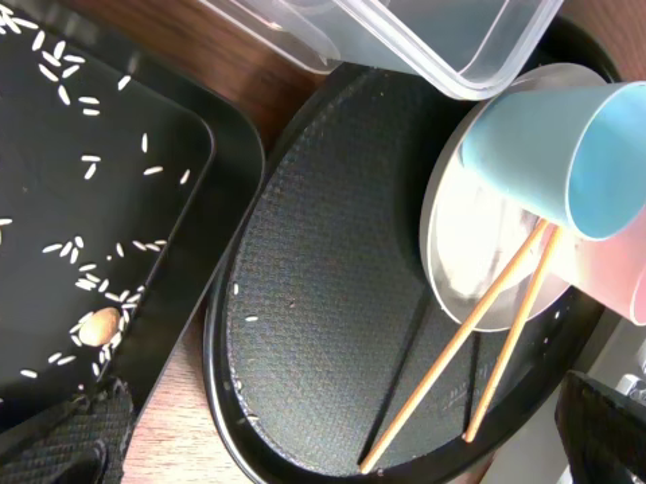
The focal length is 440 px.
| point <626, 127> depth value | 8.4 in |
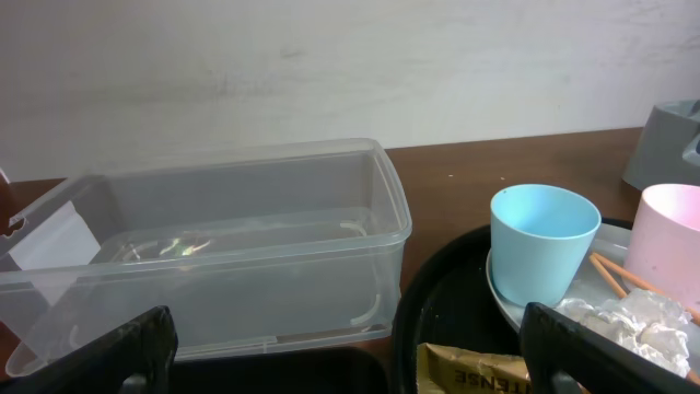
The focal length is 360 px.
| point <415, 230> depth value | 16.5 in |
